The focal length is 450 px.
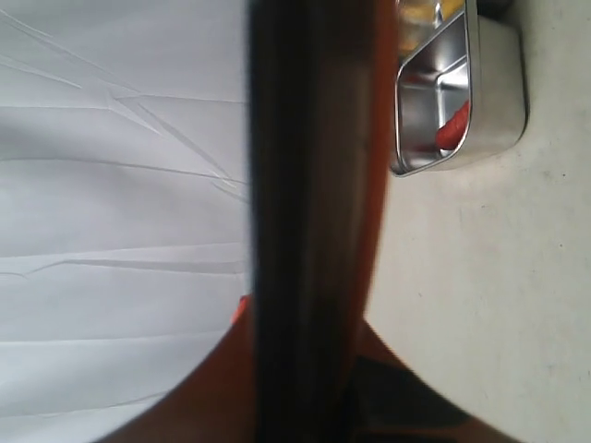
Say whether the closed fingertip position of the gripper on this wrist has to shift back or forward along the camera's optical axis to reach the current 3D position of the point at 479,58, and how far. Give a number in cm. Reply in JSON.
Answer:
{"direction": "forward", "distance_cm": 23.4}

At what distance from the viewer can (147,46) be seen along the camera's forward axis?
795 millimetres

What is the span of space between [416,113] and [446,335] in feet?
0.787

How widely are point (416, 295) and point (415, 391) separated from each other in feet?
1.618

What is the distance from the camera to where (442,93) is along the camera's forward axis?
506 millimetres

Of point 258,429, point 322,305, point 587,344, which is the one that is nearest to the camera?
point 258,429

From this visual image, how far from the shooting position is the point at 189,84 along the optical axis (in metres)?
0.807

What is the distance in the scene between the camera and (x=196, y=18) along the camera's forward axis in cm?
82.2

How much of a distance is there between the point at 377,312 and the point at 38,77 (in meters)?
0.652

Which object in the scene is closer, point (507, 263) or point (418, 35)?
point (507, 263)

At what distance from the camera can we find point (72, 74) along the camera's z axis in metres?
0.761

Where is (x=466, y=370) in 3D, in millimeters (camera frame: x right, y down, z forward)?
(169, 166, 449)

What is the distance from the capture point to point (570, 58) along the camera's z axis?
33.9 cm

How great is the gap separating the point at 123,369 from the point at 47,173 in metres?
0.333

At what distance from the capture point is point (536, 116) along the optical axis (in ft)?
1.204

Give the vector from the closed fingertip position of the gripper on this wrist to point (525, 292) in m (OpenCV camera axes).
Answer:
(0.188, 0.043, 0.256)

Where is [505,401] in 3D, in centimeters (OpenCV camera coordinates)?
(18.2, 17.3, 39.6)

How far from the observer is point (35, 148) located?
28.76 inches

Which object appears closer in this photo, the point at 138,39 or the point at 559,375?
the point at 559,375

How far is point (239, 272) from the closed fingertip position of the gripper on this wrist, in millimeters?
685

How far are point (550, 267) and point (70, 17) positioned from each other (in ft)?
2.611

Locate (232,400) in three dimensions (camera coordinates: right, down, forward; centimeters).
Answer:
(-0.9, 3.0, 6.9)

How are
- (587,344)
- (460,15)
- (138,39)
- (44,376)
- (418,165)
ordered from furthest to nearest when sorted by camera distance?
(138,39), (44,376), (418,165), (460,15), (587,344)

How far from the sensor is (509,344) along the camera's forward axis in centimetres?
39.2

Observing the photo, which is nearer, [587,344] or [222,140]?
[587,344]

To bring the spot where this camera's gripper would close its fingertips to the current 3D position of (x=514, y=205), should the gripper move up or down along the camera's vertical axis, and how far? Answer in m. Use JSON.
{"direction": "up", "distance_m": 0.028}

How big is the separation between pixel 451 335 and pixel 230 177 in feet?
1.552
